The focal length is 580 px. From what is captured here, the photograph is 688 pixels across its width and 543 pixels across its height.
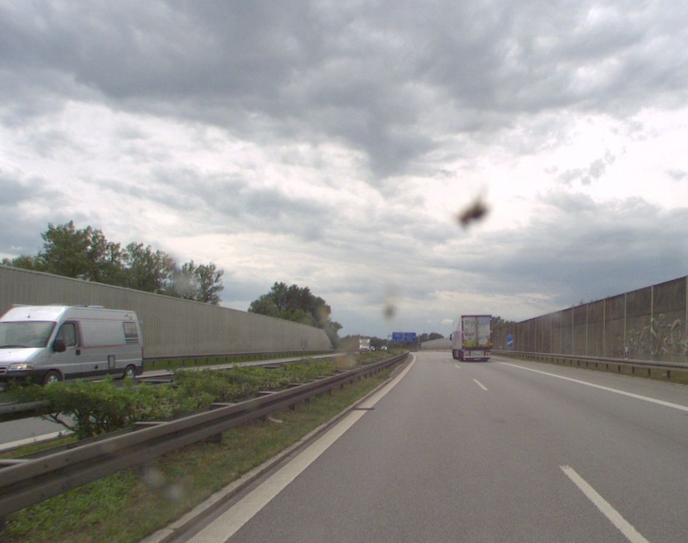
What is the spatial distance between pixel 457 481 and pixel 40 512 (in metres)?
3.84

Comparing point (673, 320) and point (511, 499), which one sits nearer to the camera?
point (511, 499)

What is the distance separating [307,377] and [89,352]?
811 centimetres

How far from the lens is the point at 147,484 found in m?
5.98

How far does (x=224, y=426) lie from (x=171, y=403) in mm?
686

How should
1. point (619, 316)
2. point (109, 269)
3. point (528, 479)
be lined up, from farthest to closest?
point (109, 269) → point (619, 316) → point (528, 479)

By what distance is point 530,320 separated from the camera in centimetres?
6141

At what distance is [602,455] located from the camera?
712cm

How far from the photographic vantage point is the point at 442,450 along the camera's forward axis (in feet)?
26.8

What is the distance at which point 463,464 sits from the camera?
701cm

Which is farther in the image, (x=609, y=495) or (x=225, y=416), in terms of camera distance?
(x=225, y=416)

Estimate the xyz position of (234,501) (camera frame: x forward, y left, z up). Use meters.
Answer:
(5.80, 1.04, -2.26)

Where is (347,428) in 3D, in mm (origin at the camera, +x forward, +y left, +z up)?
(10746, -118, -2891)

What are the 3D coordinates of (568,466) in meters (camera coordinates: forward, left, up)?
(6.54, -2.74, -2.33)

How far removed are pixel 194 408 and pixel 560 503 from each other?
14.6 feet

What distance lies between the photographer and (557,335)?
47.4 meters

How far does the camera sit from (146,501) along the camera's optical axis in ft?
17.8

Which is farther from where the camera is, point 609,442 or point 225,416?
point 609,442

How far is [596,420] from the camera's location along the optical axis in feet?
34.0

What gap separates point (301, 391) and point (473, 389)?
9329mm

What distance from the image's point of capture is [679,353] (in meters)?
23.1

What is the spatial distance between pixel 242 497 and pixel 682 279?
2338 centimetres

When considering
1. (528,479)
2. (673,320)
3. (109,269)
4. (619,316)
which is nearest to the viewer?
(528,479)
